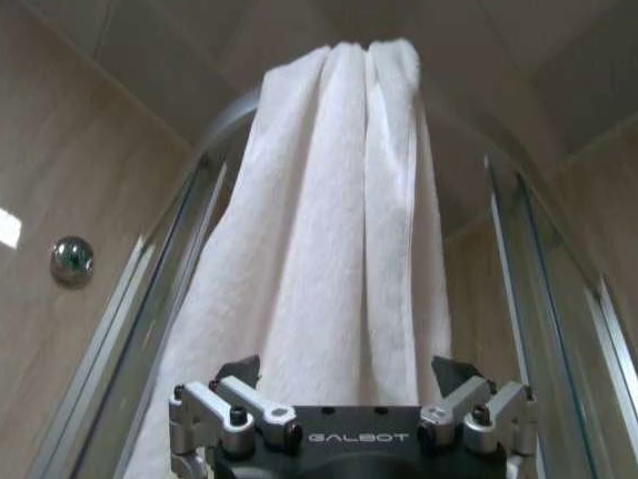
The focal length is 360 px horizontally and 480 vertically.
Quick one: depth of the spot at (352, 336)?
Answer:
around 29.4 cm
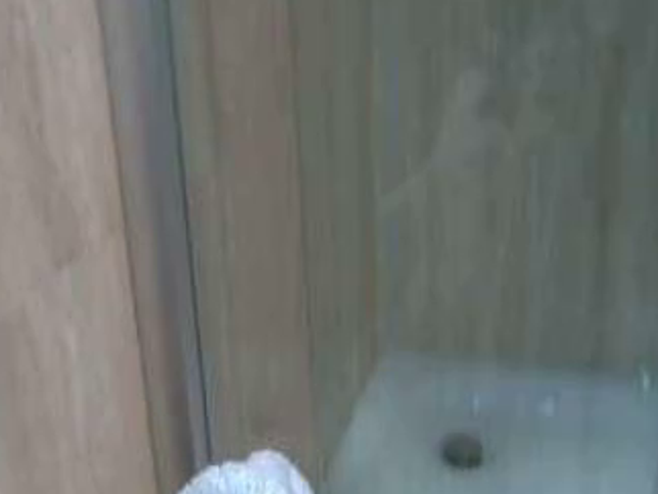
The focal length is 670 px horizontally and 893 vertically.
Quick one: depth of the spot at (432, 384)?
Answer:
around 47.2 cm
